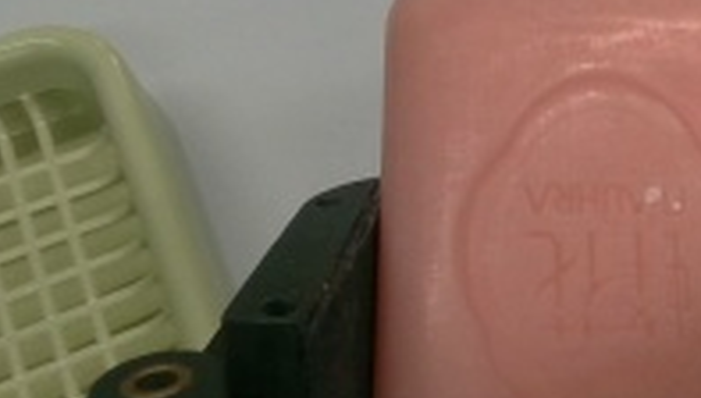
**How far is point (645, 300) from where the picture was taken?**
7.3 centimeters

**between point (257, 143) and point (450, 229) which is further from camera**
point (257, 143)

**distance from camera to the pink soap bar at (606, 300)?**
7.4 centimeters

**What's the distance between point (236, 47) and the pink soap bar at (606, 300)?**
17.2 centimeters

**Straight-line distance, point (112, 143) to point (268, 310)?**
13.9 centimeters

